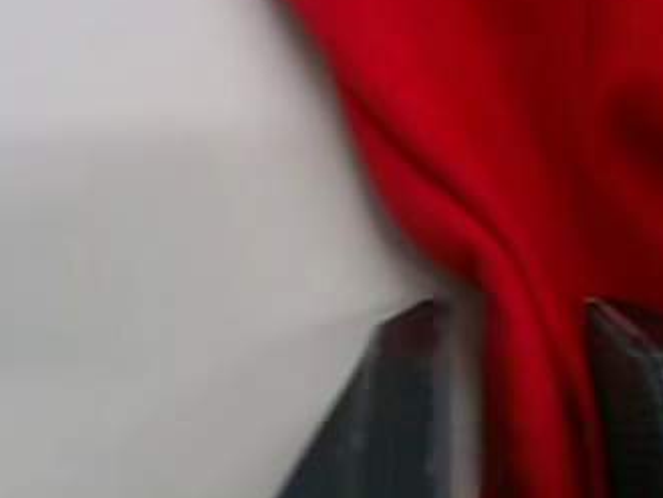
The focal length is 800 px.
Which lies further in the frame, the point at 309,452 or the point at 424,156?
the point at 424,156

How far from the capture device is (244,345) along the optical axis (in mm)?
103

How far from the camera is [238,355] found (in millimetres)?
102

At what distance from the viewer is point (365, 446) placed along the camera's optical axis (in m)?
0.07

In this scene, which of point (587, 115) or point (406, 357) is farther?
point (587, 115)

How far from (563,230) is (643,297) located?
0.045 feet

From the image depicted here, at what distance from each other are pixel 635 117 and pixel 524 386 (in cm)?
4.0

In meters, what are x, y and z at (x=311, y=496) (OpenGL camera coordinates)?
(-0.002, -0.020, -0.066)

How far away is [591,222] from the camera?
0.334 feet

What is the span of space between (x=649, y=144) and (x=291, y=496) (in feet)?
0.21

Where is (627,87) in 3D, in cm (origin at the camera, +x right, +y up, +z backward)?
(3.9, 2.1, -10.1)

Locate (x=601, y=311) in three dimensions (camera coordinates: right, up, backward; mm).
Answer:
(30, -7, -85)

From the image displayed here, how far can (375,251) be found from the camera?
11.0 cm

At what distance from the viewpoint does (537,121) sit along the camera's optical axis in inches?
4.33

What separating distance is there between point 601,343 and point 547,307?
0.044 ft

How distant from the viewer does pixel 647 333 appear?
0.07 metres

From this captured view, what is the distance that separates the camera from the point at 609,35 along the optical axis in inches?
4.21

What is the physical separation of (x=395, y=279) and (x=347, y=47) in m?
0.04

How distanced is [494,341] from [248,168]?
4.6cm

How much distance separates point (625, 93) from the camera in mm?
101
